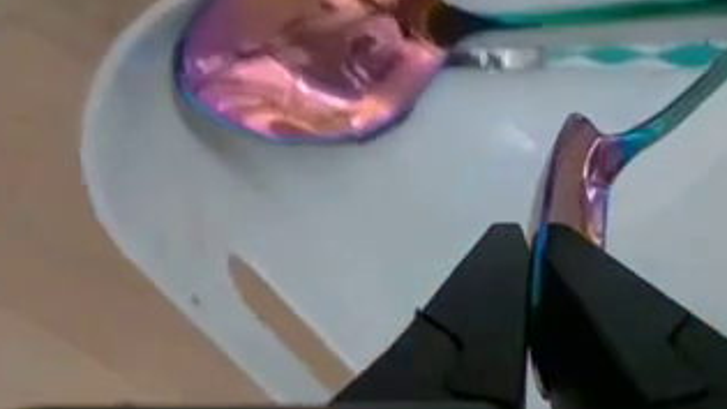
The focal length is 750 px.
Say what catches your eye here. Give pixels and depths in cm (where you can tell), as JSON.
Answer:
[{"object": "purple spoon", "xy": [308, 54], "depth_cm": 16.8}, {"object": "thin iridescent utensil", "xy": [705, 84]}]

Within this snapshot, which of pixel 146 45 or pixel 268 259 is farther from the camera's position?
pixel 268 259

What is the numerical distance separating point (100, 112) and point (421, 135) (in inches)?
2.96

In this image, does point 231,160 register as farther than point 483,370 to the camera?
Yes

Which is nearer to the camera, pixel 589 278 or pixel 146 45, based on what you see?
pixel 589 278

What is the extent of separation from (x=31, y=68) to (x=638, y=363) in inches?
5.86

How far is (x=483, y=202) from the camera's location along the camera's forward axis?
7.80 inches

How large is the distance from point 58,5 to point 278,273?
0.269 feet

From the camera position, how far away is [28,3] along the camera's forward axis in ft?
0.537

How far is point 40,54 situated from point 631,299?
14.1cm

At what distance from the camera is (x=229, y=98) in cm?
16.9

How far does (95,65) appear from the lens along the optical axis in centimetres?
17.1

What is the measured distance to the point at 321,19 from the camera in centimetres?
16.6

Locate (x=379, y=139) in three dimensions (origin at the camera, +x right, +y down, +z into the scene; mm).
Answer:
(5, -16, 187)

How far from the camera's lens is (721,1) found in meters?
0.185

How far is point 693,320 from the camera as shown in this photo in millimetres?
71

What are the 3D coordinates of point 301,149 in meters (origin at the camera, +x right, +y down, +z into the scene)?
(-0.015, -0.014, 0.186)

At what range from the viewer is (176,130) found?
0.179m
